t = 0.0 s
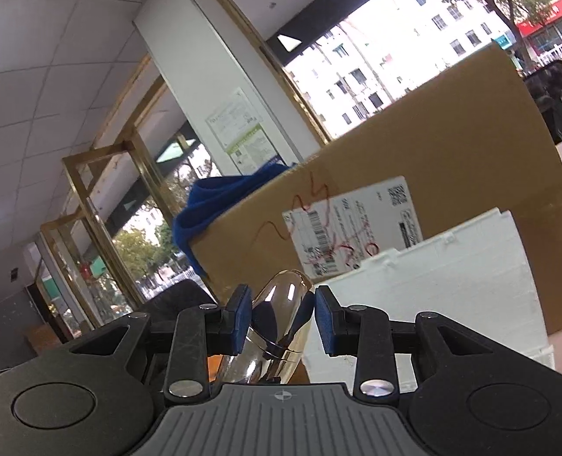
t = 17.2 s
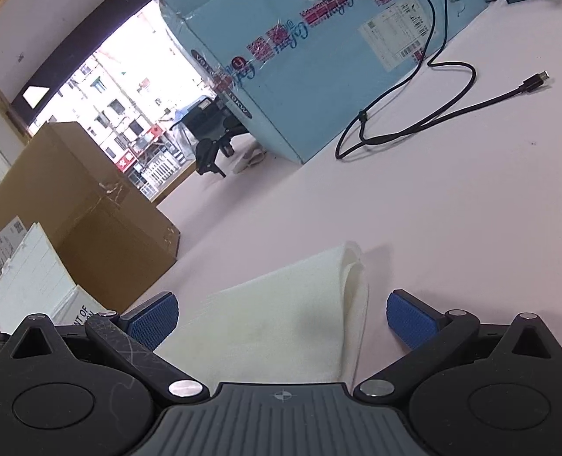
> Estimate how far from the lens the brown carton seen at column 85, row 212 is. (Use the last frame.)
0.39 m.
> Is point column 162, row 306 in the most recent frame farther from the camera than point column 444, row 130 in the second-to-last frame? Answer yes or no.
No.
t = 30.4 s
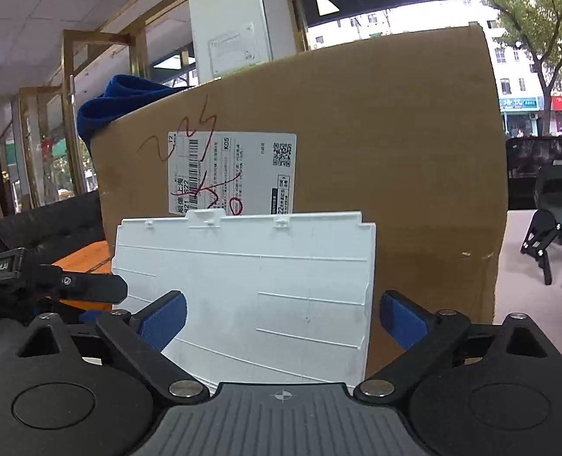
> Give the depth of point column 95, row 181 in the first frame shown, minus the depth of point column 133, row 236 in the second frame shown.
2.74 m.
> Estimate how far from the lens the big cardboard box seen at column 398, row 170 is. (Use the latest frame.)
0.19 m.
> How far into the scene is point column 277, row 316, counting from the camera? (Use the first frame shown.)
0.14 m.
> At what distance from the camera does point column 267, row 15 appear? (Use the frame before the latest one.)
0.33 m.
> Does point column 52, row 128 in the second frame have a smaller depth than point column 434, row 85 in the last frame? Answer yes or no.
No.
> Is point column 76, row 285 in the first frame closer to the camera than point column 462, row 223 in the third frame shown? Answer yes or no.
No.
